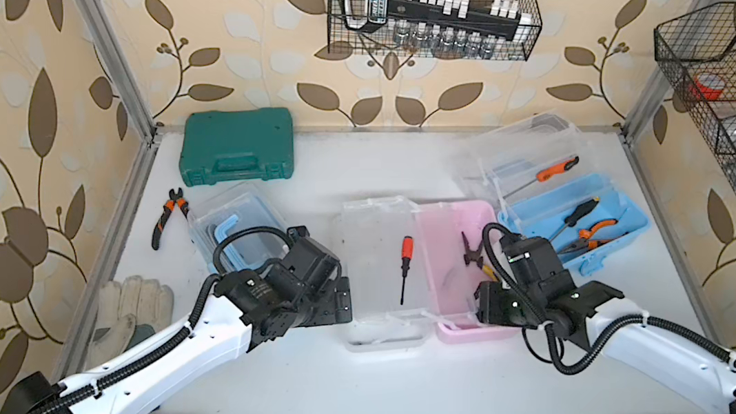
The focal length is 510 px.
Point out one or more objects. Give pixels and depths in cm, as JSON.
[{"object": "red tape roll", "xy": [708, 86], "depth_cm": 82.0}, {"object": "green plastic tool case", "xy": [221, 145], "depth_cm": 115.8}, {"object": "black socket wrench set", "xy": [430, 20], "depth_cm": 86.7}]
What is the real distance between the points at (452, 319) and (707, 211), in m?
0.593
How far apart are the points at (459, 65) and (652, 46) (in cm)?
37.5
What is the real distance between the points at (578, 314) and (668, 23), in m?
0.555
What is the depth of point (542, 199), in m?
1.011
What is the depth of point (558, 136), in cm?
108.5
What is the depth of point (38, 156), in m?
0.866
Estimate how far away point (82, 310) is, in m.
0.993
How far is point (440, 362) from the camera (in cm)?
89.3
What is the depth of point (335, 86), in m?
1.172
